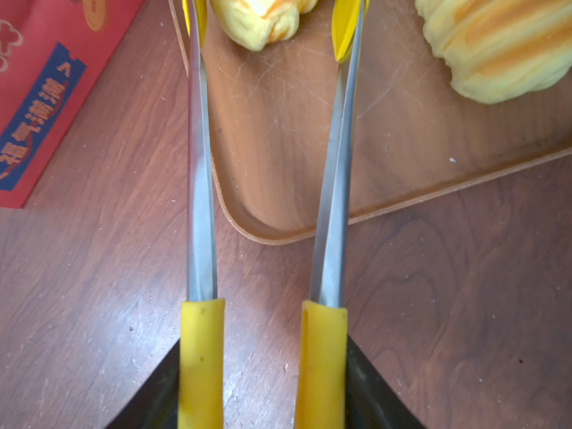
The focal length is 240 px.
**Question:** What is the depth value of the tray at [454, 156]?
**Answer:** Around 15.2 cm.

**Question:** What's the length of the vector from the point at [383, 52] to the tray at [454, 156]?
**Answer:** Around 7.6 cm.

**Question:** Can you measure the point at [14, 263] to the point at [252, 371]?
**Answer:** Around 19.0 cm.

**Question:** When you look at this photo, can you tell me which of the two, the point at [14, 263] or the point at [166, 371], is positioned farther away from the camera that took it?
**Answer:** The point at [14, 263].

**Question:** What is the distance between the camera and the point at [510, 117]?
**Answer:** Around 15.3 cm.

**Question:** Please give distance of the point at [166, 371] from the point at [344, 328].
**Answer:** Around 5.6 cm.

